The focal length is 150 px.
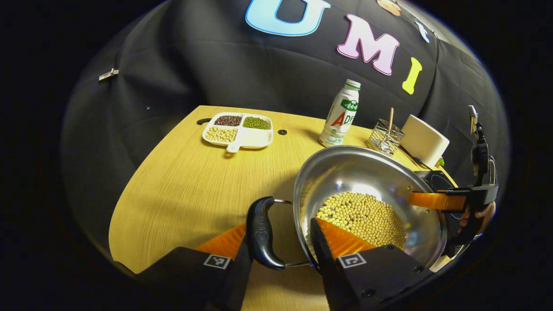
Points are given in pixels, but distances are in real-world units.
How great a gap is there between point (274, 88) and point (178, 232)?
0.548 metres

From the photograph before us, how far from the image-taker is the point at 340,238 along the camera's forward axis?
8.8 centimetres

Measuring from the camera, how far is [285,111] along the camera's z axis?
22.42 inches

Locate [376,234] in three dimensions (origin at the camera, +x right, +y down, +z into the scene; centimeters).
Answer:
(15.1, 13.9, 16.2)

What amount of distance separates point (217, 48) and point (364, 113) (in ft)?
2.338

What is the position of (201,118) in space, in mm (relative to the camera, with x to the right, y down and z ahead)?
(-221, -122, 387)

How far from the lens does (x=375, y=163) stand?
235 mm

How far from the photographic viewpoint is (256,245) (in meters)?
0.085

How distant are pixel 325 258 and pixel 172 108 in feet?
2.081

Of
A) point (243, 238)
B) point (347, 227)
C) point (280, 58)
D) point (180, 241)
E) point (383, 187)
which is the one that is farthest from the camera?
point (280, 58)

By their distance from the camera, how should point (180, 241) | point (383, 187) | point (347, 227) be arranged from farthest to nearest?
point (383, 187) > point (347, 227) > point (180, 241)

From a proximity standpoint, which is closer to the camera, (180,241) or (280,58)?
(180,241)

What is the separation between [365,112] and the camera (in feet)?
2.018

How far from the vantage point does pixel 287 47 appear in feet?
1.325

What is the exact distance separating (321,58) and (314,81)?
120 mm

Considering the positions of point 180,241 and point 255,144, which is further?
point 255,144

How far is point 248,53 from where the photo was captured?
39.9 centimetres

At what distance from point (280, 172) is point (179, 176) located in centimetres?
17.6

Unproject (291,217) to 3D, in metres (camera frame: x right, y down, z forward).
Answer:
(0.021, 0.100, 0.195)

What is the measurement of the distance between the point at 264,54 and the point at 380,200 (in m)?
0.583

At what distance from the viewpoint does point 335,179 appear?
0.230 meters

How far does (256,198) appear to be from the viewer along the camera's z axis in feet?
0.696
